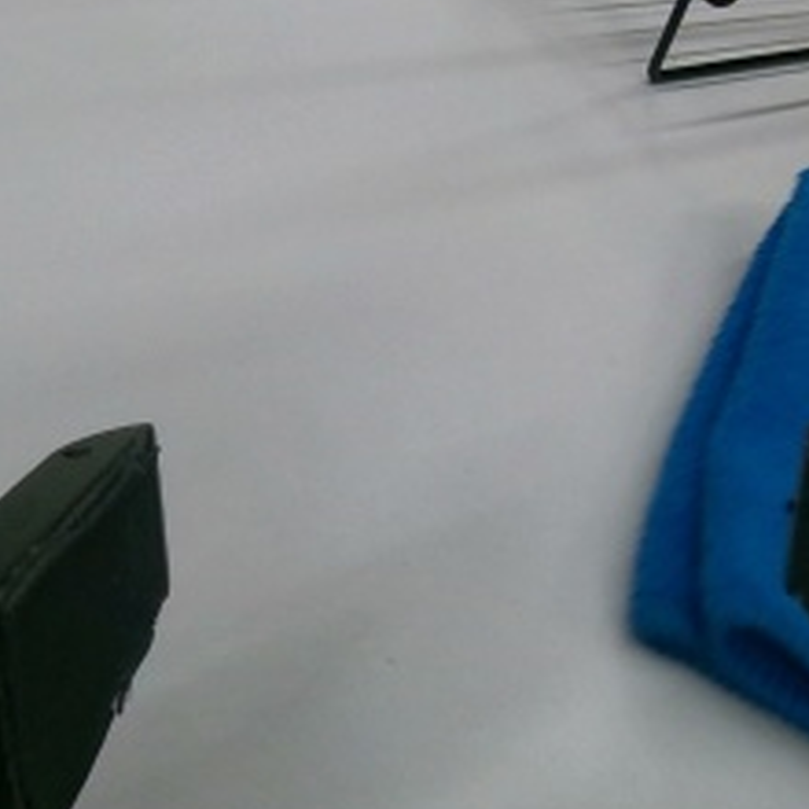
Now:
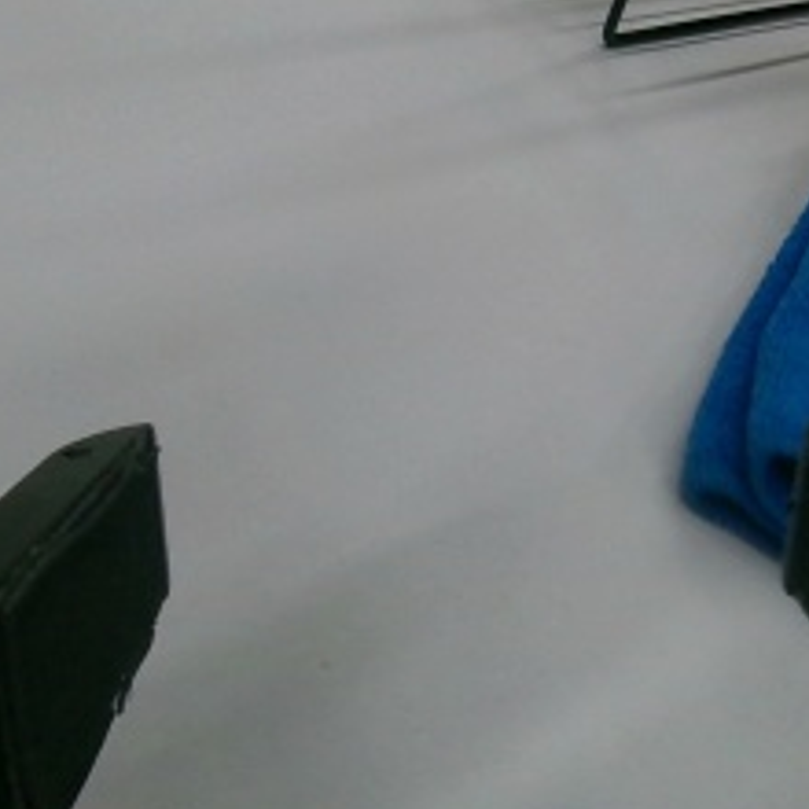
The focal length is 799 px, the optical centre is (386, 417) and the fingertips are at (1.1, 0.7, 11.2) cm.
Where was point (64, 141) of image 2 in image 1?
[114, 158]
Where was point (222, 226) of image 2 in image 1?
[267, 243]
